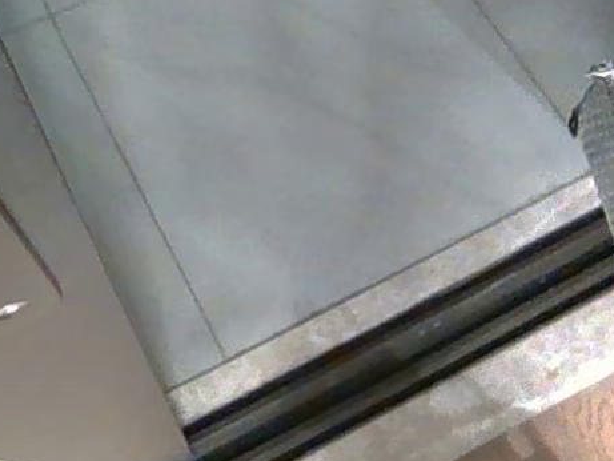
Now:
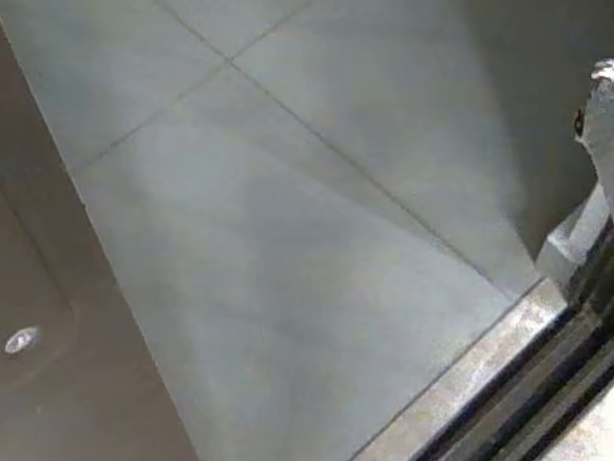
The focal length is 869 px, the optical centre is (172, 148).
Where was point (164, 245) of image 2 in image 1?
[280, 37]
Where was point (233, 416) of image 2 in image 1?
[311, 204]
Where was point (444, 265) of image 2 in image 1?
[537, 117]
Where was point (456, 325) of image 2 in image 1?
[538, 173]
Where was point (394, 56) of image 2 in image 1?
out of view
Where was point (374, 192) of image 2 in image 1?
[490, 34]
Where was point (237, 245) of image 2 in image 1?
[349, 53]
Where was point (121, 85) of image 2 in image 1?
out of view
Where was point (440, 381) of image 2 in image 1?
[509, 219]
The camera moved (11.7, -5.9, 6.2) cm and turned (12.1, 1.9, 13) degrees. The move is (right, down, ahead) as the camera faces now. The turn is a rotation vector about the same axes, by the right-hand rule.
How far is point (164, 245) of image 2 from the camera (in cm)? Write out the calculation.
In image 1: (280, 37)
Lens distortion: small
With the camera's turn undone = (280, 37) rotated by (-12.1, -1.9, -13) degrees = (244, 202)
Parallax in x = 244 - 164 = 80 px
Pixels from centre = 244 - 172 = 72 px
Depth = (focal length · move right - pixels from centre · move ahead) / parallax = (869 · 11.7 - 72 · 6.2) / 80 = (10167.3 - 446.4) / 80 = 9720.9 / 80 = 121.5 cm
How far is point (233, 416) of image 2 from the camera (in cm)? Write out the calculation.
In image 1: (311, 204)
Lens distortion: small
With the camera's turn undone = (311, 204) rotated by (-12.1, -1.9, -13) degrees = (316, 360)
Parallax in x = 316 - 233 = 83 px
Pixels from centre = 316 - 172 = 144 px
Depth = (focal length · move right - pixels from centre · move ahead) / parallax = (869 · 11.7 - 144 · 6.2) / 83 = (10167.3 - 892.8) / 83 = 9274.5 / 83 = 111.7 cm
